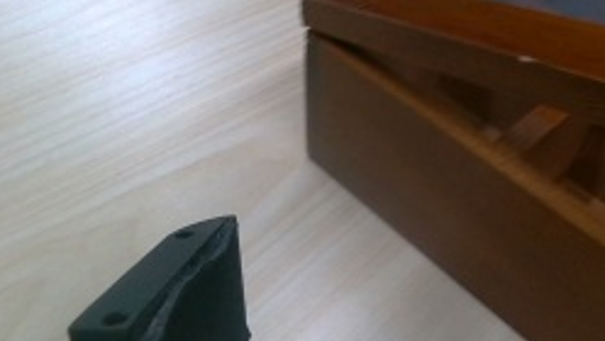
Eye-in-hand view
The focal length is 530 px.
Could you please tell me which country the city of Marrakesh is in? Morocco
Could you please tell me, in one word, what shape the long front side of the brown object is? Rectangular
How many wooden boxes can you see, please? Just one
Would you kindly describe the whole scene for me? A brown wooden box with its lid slightly raised sits on the right, on a pale surface with a light wood grain. At the bottom left, part of a dark gripper reaches into view. The picture is a little blurry.
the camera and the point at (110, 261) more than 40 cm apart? no
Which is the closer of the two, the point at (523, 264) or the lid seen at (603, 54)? lid seen at (603, 54)
